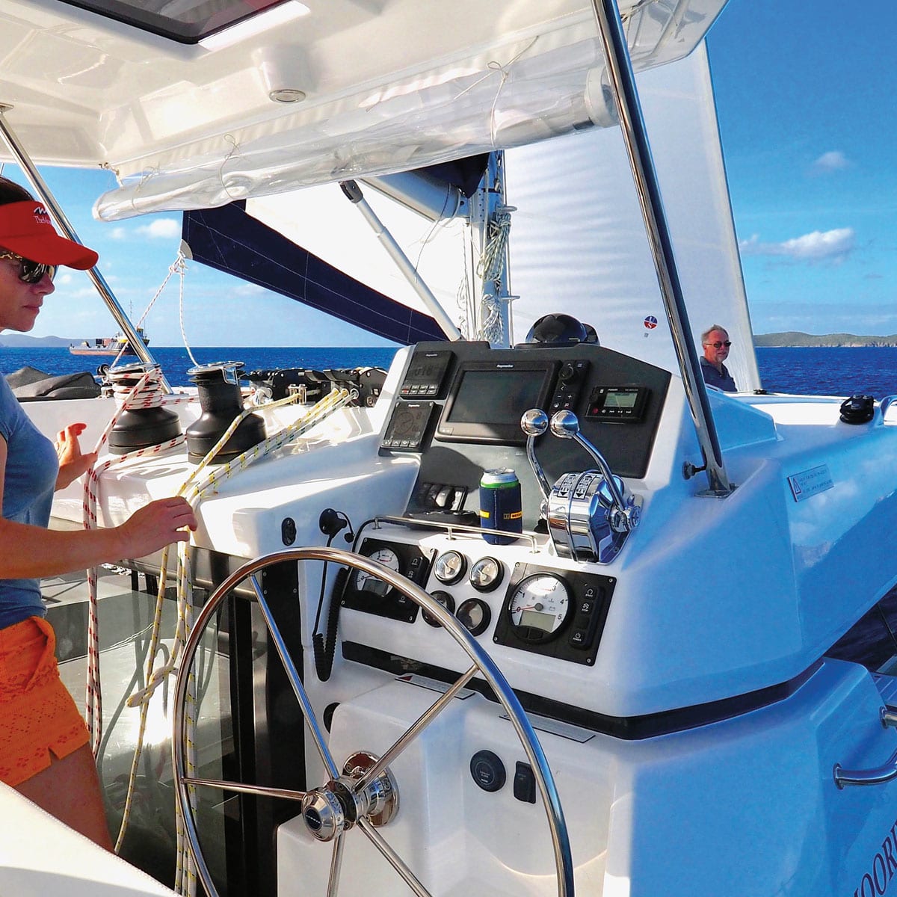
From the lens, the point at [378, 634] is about 2.3 m away.
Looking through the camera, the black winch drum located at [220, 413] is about 2.6 m away.
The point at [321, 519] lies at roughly 2.4 m from the camera.
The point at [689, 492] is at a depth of 2.3 m.
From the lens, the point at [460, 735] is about 2.2 m away.
